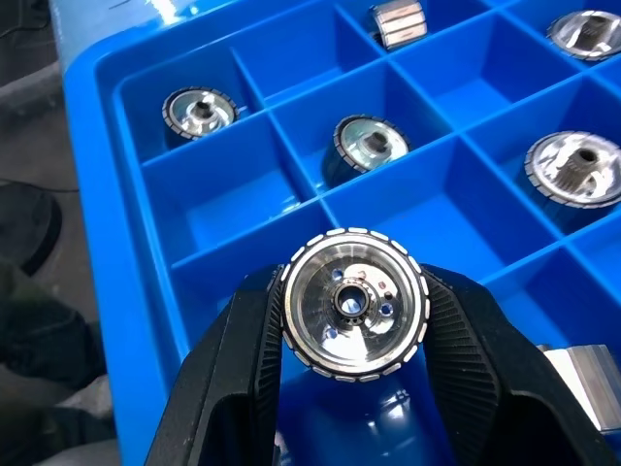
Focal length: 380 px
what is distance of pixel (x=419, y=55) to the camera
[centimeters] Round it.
Depth: 17 centimeters.
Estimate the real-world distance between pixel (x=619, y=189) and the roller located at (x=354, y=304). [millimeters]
Straight line: 108 millimeters.
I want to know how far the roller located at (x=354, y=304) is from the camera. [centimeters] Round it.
Maybe 9 centimeters.
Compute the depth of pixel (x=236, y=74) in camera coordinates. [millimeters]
Roughly 187 millimeters from the viewpoint.
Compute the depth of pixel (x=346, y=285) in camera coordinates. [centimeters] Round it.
Depth: 9 centimeters.
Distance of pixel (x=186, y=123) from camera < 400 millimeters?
yes
